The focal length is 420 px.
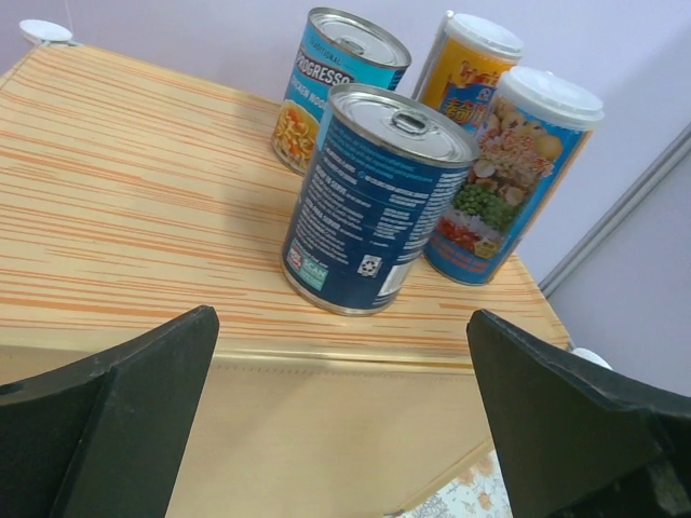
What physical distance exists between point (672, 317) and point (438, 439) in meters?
0.697

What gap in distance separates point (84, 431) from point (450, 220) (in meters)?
0.262

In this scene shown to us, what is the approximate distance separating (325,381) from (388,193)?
0.352ft

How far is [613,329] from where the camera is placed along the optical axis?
86.7 cm

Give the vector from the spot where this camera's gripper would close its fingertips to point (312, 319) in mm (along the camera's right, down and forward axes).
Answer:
(-17, 12, 87)

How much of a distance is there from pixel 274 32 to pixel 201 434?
426 mm

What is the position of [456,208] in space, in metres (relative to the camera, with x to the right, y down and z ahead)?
(0.076, -0.040, 0.296)

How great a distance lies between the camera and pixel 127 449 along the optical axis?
0.095 meters

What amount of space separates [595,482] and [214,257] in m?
0.216

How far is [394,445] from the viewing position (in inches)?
12.41

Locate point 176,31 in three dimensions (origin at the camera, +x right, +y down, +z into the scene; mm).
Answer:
(-185, -250, 444)

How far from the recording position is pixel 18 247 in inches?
7.85

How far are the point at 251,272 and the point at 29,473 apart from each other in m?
0.182

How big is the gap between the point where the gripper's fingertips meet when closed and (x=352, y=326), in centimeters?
9.6

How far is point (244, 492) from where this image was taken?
32.9 cm

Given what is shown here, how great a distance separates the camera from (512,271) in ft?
1.153

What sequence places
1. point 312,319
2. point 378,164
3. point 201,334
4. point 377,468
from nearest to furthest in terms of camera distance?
point 201,334 → point 378,164 → point 312,319 → point 377,468

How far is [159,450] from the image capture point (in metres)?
0.110

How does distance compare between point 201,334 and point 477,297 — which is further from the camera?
point 477,297

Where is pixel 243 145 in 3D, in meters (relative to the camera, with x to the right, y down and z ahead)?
(-0.089, -0.101, 0.352)

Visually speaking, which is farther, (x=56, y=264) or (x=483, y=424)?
(x=483, y=424)

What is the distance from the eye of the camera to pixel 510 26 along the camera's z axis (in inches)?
21.22

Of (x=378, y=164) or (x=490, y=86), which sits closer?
(x=378, y=164)

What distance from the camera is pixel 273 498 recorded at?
1.148 ft

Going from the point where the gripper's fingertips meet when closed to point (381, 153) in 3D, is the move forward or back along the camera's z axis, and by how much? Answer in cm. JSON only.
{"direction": "forward", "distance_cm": 4.5}

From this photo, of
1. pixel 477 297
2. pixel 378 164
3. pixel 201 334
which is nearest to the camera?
pixel 201 334

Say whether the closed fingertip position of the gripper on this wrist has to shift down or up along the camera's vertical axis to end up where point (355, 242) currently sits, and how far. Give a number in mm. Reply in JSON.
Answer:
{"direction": "up", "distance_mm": 31}
